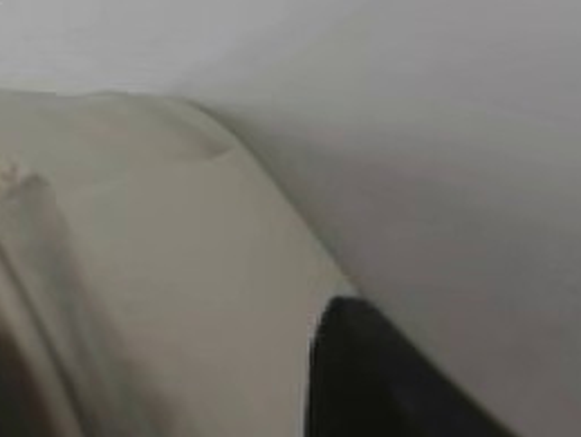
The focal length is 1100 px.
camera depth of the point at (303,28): 9.0 in
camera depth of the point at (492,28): 8.6 in
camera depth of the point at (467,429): 3.7 in
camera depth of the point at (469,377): 9.0 in
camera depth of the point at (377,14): 8.8 in
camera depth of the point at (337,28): 8.9 in
